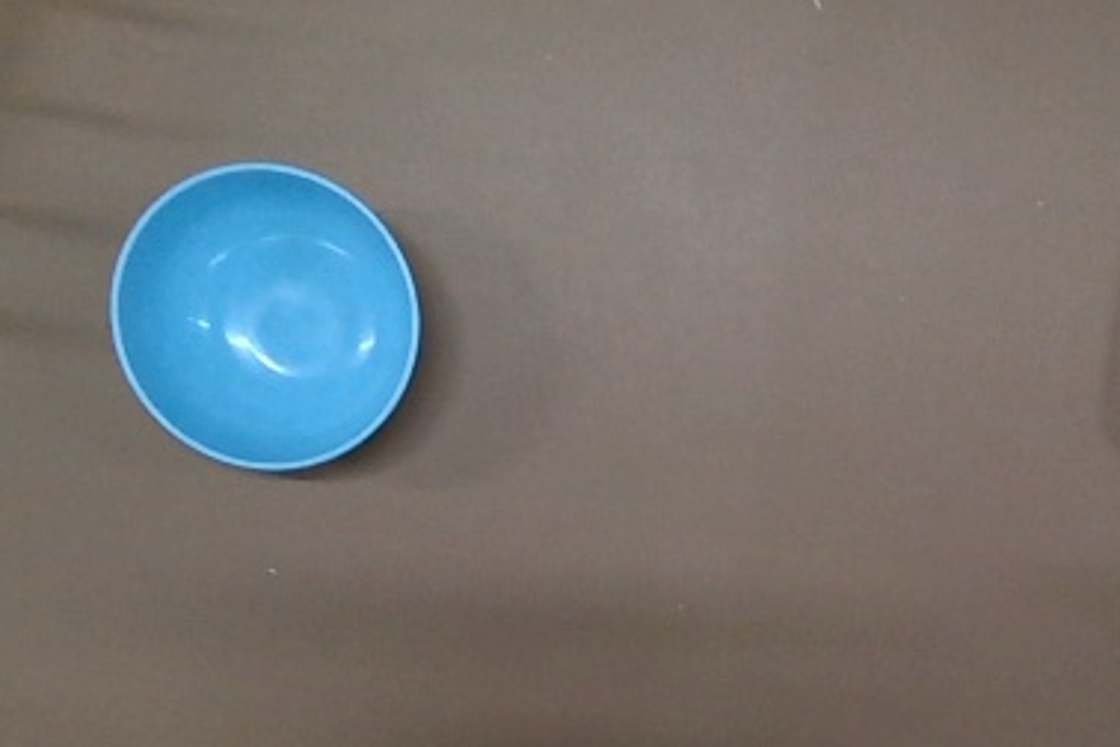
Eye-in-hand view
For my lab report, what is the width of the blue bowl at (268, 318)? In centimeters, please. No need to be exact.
13 cm wide.
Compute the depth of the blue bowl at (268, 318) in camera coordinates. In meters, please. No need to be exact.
Estimated at 0.55 m.
